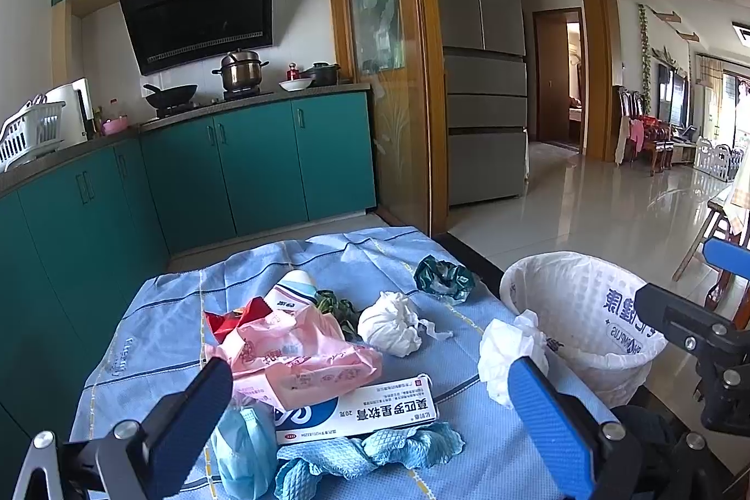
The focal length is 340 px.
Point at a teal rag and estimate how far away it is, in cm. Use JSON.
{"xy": [444, 280], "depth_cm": 41.7}
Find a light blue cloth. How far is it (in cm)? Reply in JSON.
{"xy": [417, 446], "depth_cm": 22.7}
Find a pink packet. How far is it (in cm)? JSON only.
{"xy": [289, 362], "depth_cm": 25.6}
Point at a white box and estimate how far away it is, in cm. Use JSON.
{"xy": [399, 404], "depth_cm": 26.3}
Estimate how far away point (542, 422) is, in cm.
8.2
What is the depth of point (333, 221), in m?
1.976
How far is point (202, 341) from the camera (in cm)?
38.7
